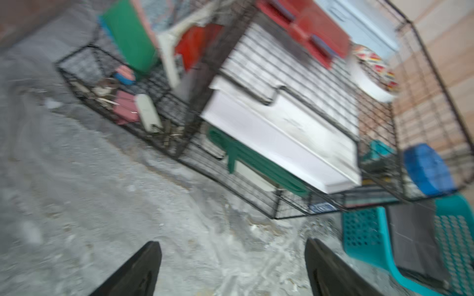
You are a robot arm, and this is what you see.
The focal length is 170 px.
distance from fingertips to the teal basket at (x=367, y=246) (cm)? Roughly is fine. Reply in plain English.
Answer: Straight-line range from the fingertips to the teal basket: 34 centimetres.
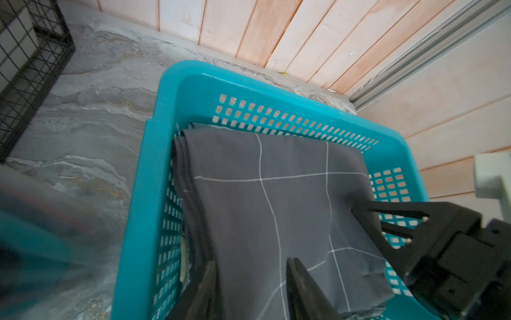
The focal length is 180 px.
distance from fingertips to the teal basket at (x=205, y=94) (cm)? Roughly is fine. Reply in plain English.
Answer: Straight-line range from the fingertips to the teal basket: 14 centimetres.
